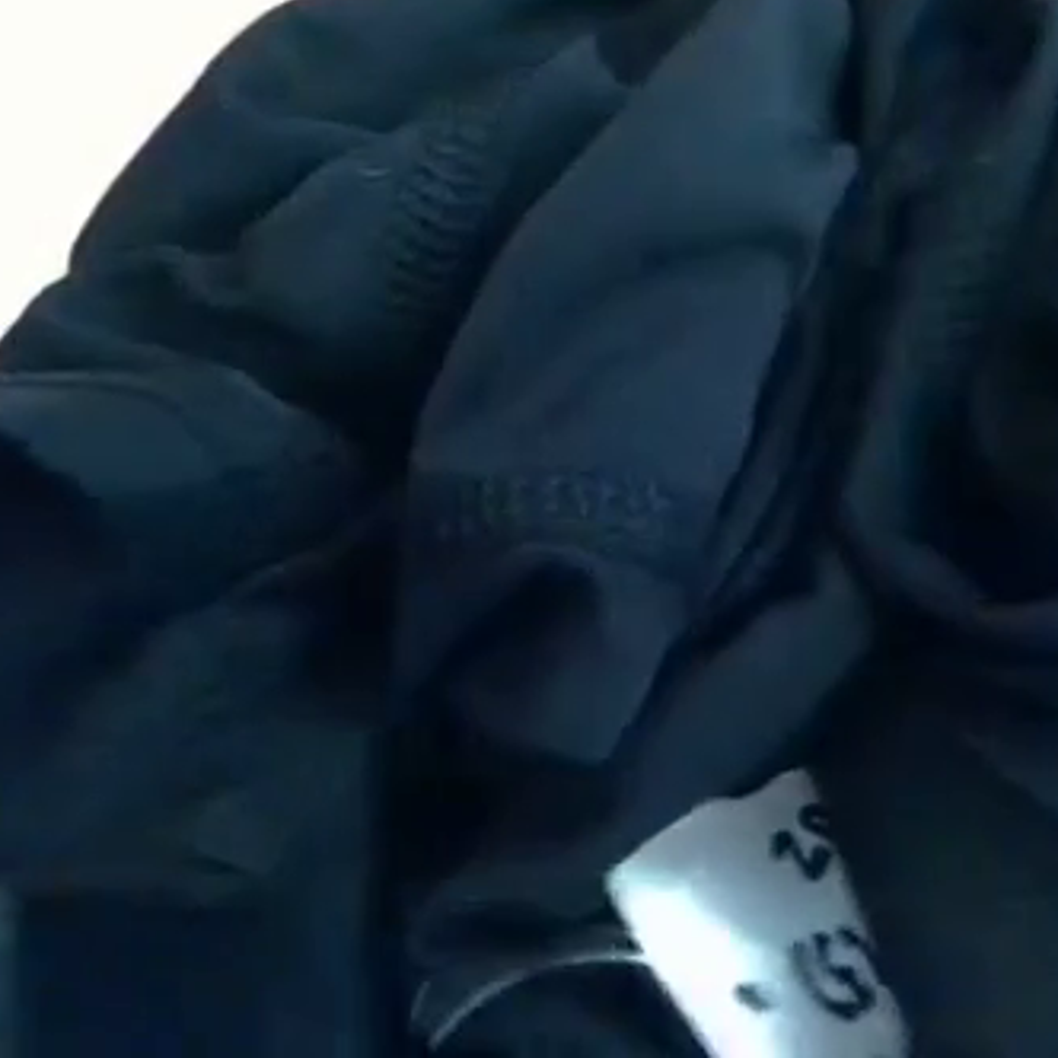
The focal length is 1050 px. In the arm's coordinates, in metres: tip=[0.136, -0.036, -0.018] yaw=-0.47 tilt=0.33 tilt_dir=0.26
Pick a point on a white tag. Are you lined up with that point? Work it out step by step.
White tag: at (734, 900)
Going straight down, the gripper lands at: (643, 665)
Error right in the image ≈ -0.001 m
Error up in the image ≈ -0.012 m
Image right, in the arm's axes = (cos(yaw), sin(yaw)) = (cos(-0.47), sin(-0.47)) = (0.892, -0.453)
Image up, in the arm's axes = (-sin(yaw), cos(yaw)) = (0.453, 0.892)
Move = error right × image right + error up × image up = -0.001 × (0.892, -0.453) + (-0.012) × (0.453, 0.892) = (-0.006, -0.010) m
Goal = tip + move = (0.136, -0.036) + (-0.006, -0.010) = (0.130, -0.046) m
Length of the move = √((-0.006)² + (-0.010)²) = 0.012 m
Lined up (within 0.02 m)? 0.012 < 0.02, so yes
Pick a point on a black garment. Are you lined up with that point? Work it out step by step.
Black garment: at (740, 307)
Going straight down, the gripper lands at: (643, 665)
Error right in the image ≈ -0.002 m
Error up in the image ≈ 0.036 m
Image right, in the arm's axes = (cos(yaw), sin(yaw)) = (cos(-0.47), sin(-0.47)) = (0.892, -0.453)
Image up, in the arm's axes = (-sin(yaw), cos(yaw)) = (0.453, 0.892)
Move = error right × image right + error up × image up = -0.002 × (0.892, -0.453) + 0.036 × (0.453, 0.892) = (0.015, 0.033) m
Goal = tip + move = (0.136, -0.036) + (0.015, 0.033) = (0.151, -0.003) m
Length of the move = √(0.015² + 0.033²) = 0.036 m
Lined up (within 0.02 m)? 0.036 ≥ 0.02, so no
